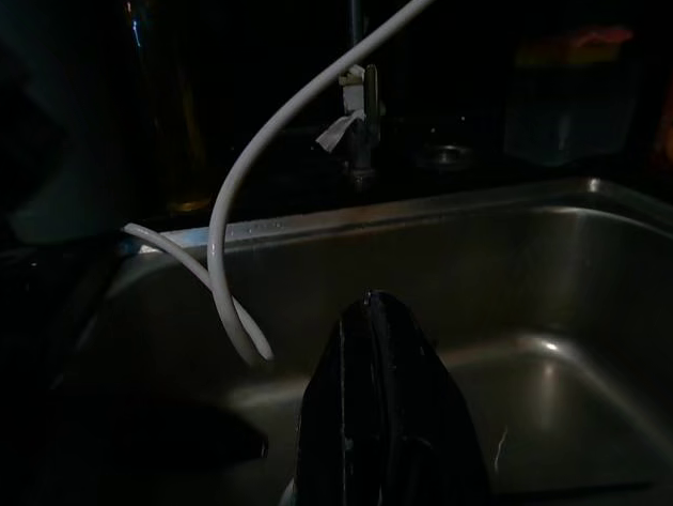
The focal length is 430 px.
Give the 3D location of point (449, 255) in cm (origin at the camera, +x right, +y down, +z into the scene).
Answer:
(12.0, 0.2, 46.0)

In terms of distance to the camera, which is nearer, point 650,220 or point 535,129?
point 650,220

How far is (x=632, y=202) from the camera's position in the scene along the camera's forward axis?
42.5cm

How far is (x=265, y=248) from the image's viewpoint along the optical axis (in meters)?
0.422

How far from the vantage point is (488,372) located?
19.05 inches

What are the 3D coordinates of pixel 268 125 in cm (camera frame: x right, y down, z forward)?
(-4.9, -9.2, 30.9)

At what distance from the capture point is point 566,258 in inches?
17.79

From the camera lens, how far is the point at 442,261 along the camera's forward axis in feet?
1.515

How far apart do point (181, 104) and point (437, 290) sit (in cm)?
32.2

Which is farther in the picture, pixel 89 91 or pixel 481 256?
pixel 481 256

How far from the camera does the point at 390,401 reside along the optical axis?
70 millimetres

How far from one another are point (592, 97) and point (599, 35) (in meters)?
0.061

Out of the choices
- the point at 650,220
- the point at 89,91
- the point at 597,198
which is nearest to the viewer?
the point at 89,91

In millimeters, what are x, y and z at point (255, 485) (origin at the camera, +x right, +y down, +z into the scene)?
(-73, 208, 386)

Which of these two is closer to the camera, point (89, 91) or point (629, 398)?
point (89, 91)

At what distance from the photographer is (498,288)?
48.2 cm

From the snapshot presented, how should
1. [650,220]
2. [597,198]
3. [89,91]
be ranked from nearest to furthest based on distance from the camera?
[89,91]
[650,220]
[597,198]

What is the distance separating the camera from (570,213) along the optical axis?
0.441 meters

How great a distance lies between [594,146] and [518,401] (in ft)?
0.960

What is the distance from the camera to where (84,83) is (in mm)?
345

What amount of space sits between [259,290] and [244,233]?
59 millimetres

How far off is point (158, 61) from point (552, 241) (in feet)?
1.386

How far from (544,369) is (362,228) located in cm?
26.1
